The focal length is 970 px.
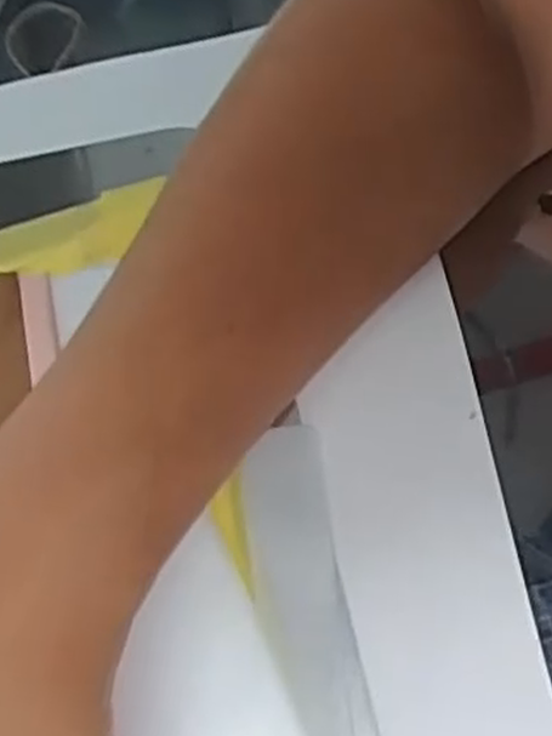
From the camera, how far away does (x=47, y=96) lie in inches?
14.19

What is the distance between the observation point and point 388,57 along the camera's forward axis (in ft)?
0.823

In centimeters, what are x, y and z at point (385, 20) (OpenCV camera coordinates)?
(2.9, -9.4, 25.3)

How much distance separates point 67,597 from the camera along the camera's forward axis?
224mm

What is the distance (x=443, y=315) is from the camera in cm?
30.1

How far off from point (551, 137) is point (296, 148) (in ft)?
0.301

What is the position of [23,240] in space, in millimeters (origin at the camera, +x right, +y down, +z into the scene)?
(-87, -45, 345)

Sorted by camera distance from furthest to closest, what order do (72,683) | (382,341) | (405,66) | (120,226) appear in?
1. (120,226)
2. (382,341)
3. (405,66)
4. (72,683)

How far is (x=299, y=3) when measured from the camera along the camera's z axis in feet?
0.845

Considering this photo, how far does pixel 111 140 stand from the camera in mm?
352

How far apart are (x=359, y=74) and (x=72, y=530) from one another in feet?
0.442

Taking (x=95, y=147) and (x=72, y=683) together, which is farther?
(x=95, y=147)

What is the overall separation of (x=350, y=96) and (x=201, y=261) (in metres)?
0.059

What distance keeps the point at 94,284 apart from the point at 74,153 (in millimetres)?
53

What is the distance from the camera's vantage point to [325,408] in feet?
1.001

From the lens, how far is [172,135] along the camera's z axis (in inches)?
13.63

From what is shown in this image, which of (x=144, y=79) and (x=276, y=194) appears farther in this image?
(x=144, y=79)

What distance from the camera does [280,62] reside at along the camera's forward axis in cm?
25.4

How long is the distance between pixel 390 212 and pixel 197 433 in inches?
2.99

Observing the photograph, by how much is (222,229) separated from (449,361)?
95 mm

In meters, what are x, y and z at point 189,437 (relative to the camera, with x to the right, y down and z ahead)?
(-0.020, 0.016, 0.237)

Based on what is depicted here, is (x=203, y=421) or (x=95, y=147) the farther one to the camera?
(x=95, y=147)

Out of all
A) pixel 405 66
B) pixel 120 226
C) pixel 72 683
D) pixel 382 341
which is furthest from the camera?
pixel 120 226
